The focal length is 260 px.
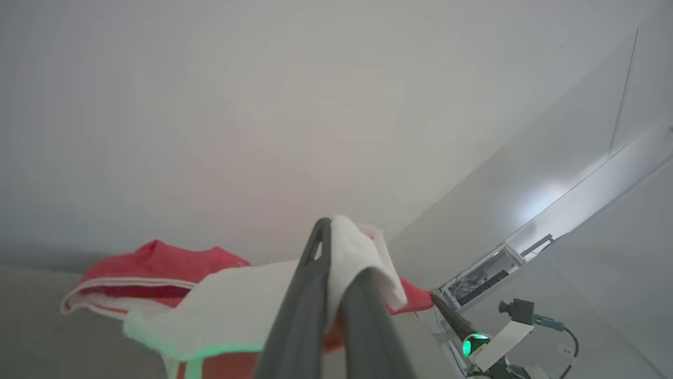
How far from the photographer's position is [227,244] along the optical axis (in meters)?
0.460

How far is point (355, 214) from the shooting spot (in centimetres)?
53.4

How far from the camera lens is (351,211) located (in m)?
0.528
